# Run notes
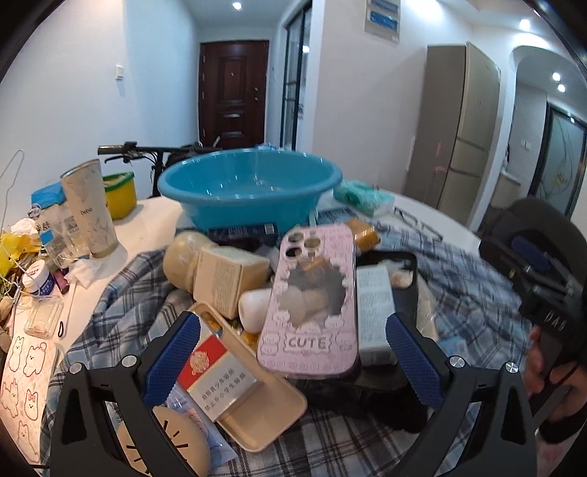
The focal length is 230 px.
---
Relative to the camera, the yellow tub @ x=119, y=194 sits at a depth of 37.8 cm.
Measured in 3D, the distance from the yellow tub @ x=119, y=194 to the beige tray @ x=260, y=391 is 47.9 cm.
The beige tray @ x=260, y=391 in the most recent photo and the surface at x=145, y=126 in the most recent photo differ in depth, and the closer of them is the beige tray @ x=260, y=391 in the most recent photo.
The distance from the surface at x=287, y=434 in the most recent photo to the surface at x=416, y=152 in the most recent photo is 206.3 cm.
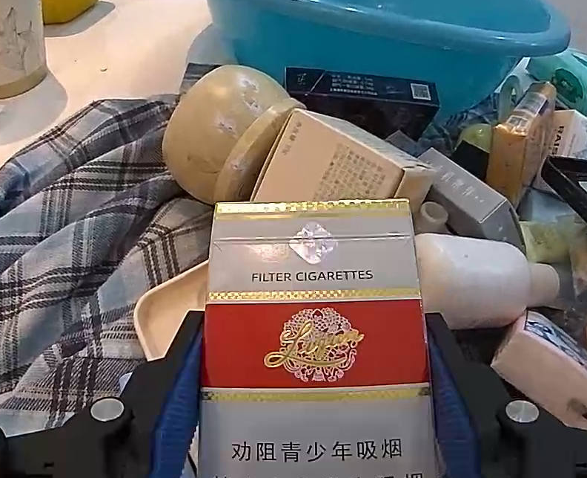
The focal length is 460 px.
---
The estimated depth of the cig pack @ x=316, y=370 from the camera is 10.2 cm.
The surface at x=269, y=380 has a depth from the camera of 10.2 cm.
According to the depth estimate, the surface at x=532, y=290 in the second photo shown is 18.5 cm from the camera.
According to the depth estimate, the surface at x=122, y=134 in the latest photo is 26.0 cm from the camera.
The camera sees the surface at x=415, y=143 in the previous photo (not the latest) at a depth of 159.9 cm.
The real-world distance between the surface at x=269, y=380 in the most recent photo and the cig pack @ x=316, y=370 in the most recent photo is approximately 1.1 cm.
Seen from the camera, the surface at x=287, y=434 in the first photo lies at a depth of 13.9 cm.
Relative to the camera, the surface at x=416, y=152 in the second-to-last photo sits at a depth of 161.2 cm.
